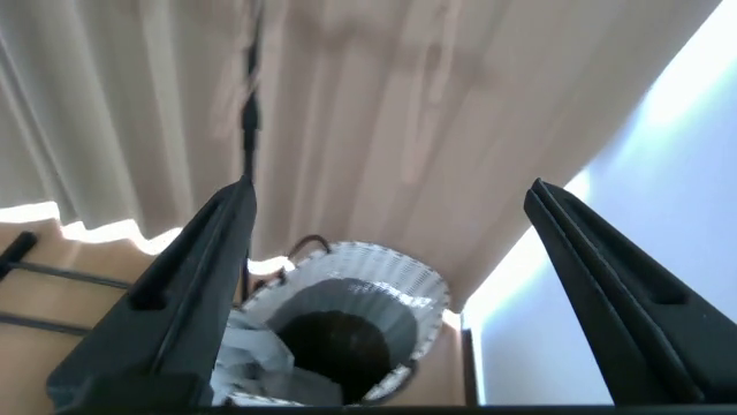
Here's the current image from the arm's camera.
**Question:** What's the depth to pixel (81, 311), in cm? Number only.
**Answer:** 99.5

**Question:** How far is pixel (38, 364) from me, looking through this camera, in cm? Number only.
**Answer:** 90.3

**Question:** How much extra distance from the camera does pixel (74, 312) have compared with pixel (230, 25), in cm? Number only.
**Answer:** 25.6

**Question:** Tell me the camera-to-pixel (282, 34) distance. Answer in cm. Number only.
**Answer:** 76.0

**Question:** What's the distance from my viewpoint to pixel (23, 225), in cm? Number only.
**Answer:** 106.8

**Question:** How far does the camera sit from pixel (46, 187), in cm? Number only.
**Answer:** 99.4

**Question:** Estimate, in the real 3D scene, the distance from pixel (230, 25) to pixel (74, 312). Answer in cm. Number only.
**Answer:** 85.7

